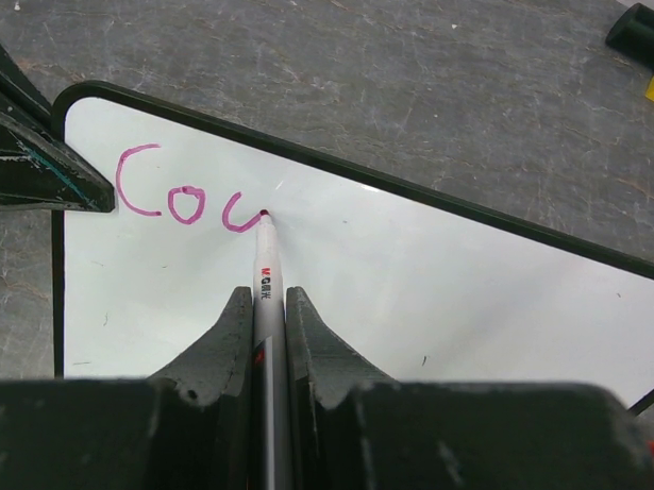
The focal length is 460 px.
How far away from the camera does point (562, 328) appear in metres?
0.215

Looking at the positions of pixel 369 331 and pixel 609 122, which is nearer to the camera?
pixel 369 331

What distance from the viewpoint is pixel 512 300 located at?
0.208m

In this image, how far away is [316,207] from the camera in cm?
18.8

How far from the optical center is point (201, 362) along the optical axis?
0.276 feet

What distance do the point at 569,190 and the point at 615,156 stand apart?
60 mm

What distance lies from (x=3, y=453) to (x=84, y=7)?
0.438 m

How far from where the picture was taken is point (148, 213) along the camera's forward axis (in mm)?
194

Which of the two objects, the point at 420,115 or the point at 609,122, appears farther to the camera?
the point at 609,122

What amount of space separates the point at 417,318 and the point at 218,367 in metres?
0.149

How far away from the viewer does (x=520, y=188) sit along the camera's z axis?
1.331 ft

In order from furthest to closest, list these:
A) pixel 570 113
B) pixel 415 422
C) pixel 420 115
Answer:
1. pixel 570 113
2. pixel 420 115
3. pixel 415 422

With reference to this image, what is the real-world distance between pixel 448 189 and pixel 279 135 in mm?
146

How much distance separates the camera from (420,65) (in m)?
0.416

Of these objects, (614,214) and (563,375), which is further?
(614,214)

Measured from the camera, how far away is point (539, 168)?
414 mm

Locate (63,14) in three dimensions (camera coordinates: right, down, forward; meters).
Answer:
(-0.220, -0.193, 0.359)

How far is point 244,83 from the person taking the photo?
377mm

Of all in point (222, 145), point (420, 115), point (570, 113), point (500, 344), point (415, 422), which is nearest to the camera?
point (415, 422)

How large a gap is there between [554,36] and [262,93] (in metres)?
0.286

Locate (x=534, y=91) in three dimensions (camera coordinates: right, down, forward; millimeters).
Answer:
(185, -138, 433)

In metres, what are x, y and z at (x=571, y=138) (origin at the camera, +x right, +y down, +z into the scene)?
(0.214, -0.094, 0.429)

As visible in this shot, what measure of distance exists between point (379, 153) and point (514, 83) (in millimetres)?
150
